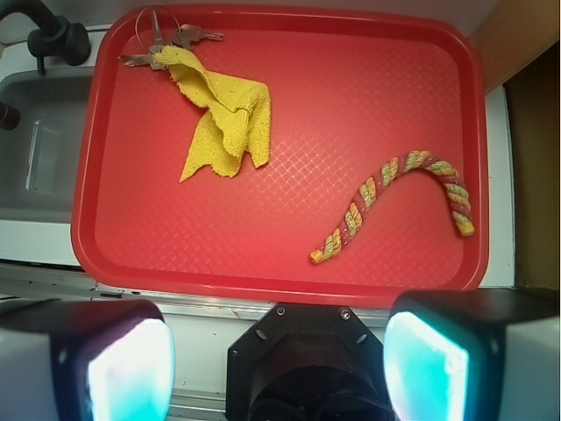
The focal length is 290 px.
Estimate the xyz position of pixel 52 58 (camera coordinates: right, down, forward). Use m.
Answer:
(-0.273, -0.199, 0.339)

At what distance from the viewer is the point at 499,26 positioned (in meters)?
0.256

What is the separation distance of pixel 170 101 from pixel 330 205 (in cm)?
19.9

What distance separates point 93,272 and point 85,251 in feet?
0.074

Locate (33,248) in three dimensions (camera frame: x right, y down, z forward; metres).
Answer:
(-0.270, 0.039, 0.316)

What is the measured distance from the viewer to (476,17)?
0.274 meters

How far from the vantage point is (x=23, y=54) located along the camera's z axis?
1.134 feet

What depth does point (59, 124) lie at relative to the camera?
336mm

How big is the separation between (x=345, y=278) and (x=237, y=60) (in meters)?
0.251

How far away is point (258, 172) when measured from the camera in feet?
0.950

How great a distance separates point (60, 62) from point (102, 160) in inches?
6.48

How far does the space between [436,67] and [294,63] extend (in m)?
0.152

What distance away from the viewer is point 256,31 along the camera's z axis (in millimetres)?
307

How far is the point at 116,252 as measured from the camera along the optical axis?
28.8 centimetres

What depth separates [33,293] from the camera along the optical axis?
0.310m

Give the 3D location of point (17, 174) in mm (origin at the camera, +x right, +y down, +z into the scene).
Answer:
(-309, -50, 334)

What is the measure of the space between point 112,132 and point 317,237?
0.791 ft

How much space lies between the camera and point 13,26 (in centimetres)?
33.0
